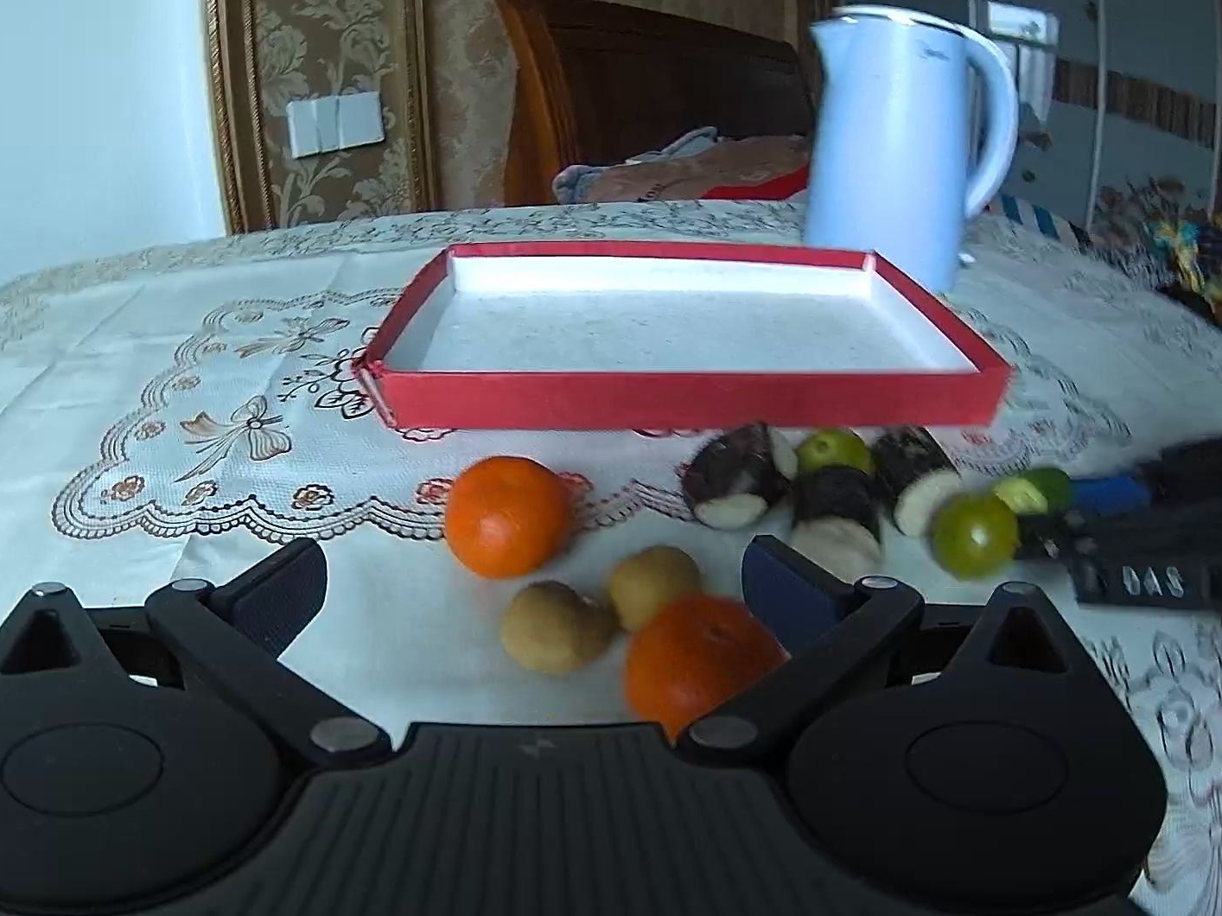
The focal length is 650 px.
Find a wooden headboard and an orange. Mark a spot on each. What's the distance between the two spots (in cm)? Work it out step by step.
Wooden headboard: pixel (611, 80), depth ≈ 140.1 cm
Orange: pixel (505, 509), depth ≈ 20.5 cm
Gap across the image ≈ 78.7 cm
Depth gap = 140.1 - 20.5 = 119.6 cm
Straight-line distance = √(gap across the image² + depth gap²) = √(78.7² + 119.6²) = 143.2 cm
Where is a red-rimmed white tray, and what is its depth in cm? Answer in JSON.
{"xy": [500, 333], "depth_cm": 39.5}
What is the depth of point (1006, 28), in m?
2.397
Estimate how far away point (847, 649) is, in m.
0.073
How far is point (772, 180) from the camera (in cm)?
142.5
